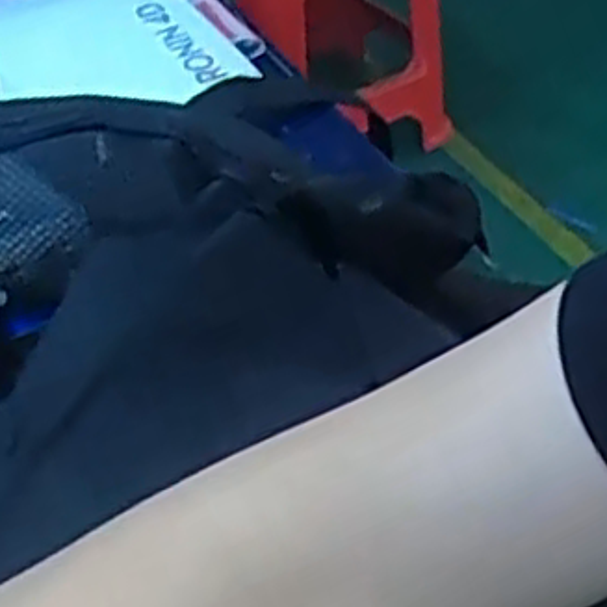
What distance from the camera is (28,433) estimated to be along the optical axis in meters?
0.402

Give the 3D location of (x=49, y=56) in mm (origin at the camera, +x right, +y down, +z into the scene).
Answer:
(-152, -148, 700)

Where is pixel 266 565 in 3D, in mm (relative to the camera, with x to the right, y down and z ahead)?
(-9, 63, 287)

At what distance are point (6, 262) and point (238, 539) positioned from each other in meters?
0.264

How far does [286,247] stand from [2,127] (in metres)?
0.170

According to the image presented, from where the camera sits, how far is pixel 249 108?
635 mm

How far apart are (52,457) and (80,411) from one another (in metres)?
0.019

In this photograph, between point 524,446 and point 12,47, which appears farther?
point 12,47

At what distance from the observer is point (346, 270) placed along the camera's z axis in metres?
0.449

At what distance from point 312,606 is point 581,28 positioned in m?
1.942

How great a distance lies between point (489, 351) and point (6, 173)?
0.295 meters

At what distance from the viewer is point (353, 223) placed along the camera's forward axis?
1.490 ft

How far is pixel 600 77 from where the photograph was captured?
2038mm

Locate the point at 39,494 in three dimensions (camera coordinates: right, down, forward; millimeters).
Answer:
(-91, 66, 400)

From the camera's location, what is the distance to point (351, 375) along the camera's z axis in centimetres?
43.5

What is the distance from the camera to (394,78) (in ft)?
5.679

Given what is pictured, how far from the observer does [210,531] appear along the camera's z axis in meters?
0.296

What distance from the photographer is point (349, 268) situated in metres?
0.450

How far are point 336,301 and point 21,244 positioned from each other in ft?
0.518
